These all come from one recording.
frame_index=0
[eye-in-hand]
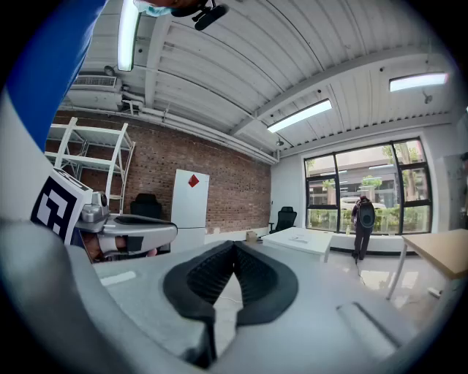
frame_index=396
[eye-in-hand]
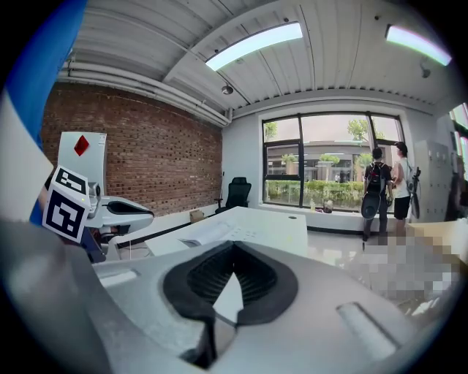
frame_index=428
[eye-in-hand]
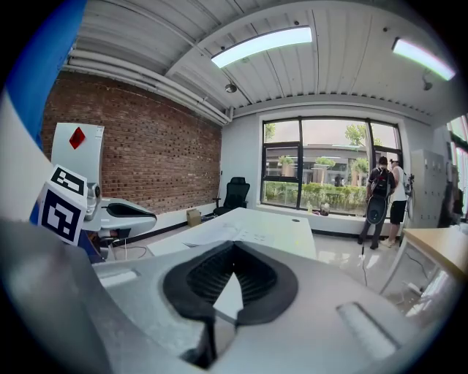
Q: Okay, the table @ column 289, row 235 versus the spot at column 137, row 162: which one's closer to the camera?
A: Pretty sure it's the table @ column 289, row 235.
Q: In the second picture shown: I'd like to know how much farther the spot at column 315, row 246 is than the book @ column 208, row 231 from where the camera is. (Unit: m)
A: 0.91 m.
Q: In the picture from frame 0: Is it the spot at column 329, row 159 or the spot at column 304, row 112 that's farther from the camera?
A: That would be the spot at column 329, row 159.
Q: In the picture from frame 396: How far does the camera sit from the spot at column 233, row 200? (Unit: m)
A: That's 2.34 m.
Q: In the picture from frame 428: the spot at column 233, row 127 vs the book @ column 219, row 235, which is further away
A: The spot at column 233, row 127, I'd say.
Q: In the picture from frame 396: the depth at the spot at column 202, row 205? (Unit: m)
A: Approximately 2.60 m.
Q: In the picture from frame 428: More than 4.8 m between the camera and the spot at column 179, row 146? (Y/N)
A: N
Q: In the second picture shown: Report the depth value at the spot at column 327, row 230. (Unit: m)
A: Around 1.74 m.
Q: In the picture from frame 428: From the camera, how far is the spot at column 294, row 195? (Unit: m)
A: Approximately 2.38 m.
